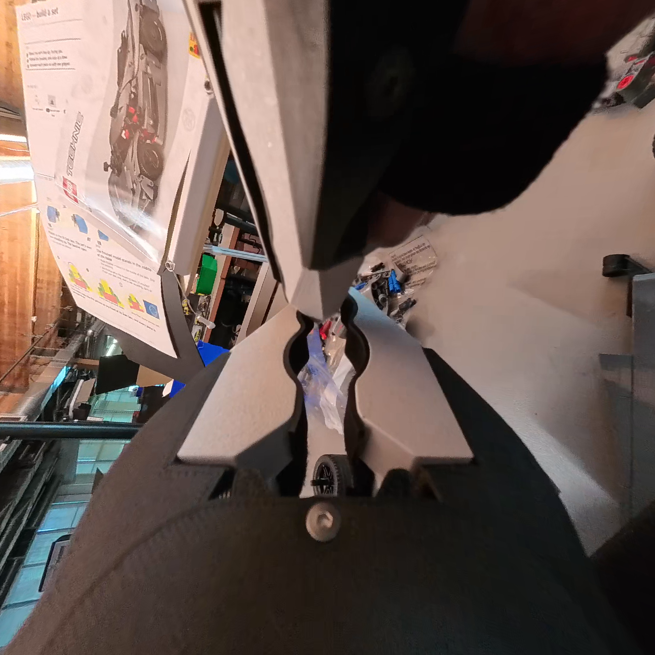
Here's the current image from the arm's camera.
What's the z-distance of the surface at (x=242, y=160) from the camera, in mm? Leave out the unit.
Answer: 80
Estimate how far from the lens the surface at (x=209, y=137) is. In mm, please. Leave out the unit.
Answer: 283
Range to the surface at (x=233, y=344), in mm? Leave out the unit.
Answer: 2143
What's the camera depth reading for the surface at (x=514, y=21), in mm? Leave out the unit.
Answer: 37
